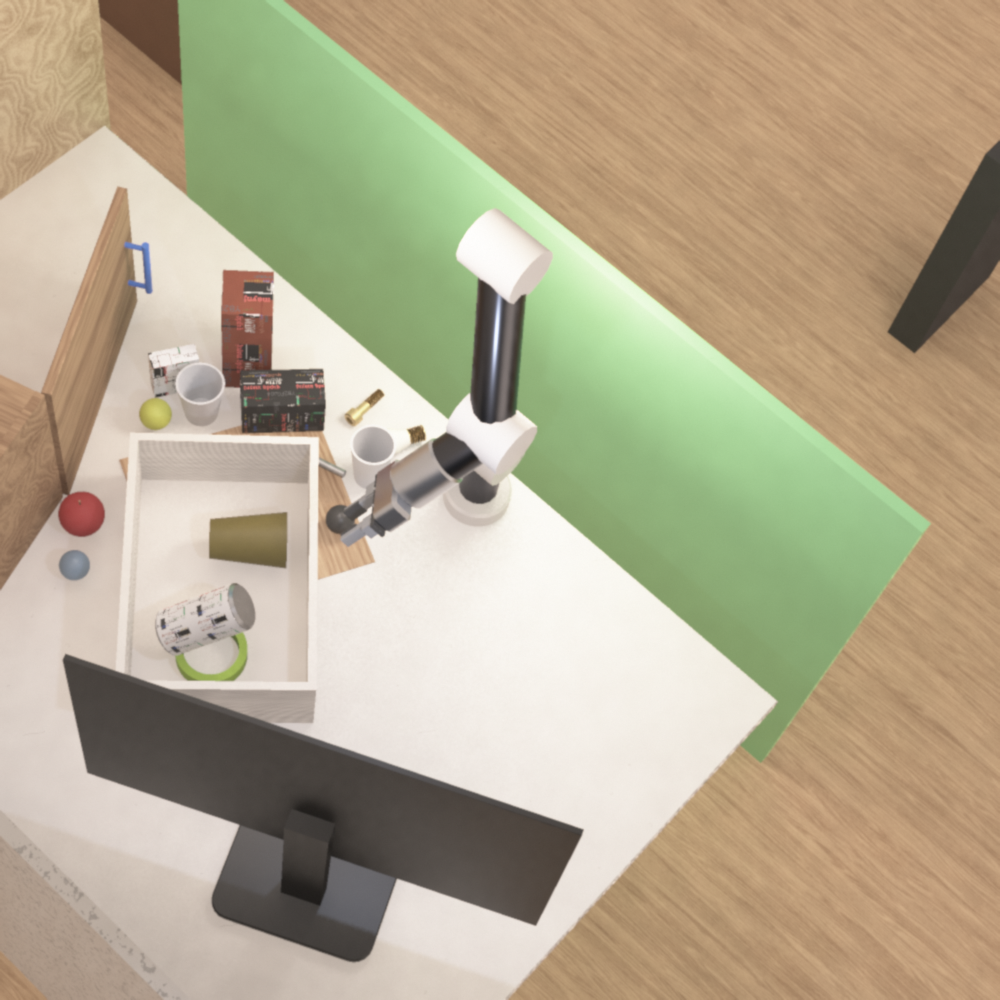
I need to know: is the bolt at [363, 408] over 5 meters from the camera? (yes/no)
no
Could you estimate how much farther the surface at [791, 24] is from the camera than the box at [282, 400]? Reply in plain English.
Roughly 1.37 meters farther from the camera.
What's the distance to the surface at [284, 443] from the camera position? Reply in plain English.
I'd say 2.65 meters.
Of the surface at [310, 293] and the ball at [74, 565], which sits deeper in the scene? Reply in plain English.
The surface at [310, 293], by depth.
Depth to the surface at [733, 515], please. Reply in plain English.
I'd estimate 2.81 meters.
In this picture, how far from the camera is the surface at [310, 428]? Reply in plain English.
Roughly 2.79 meters from the viewpoint.
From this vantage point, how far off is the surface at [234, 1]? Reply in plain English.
About 2.86 meters.
